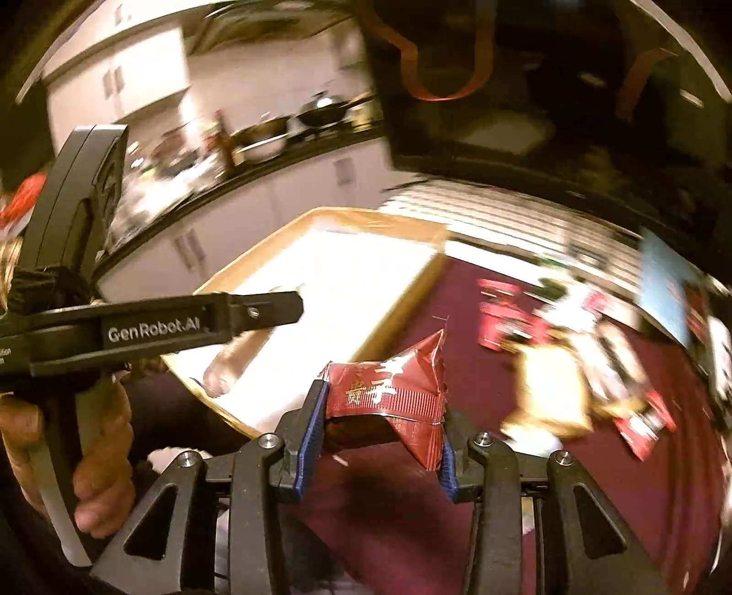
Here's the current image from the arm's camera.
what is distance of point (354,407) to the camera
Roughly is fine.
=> Looks like 4 inches.
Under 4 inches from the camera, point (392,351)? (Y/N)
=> N.
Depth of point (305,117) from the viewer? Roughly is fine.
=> That's 47 inches.
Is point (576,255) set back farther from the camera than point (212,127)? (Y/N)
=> N.
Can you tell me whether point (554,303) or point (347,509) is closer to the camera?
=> Point (347,509), it seems.
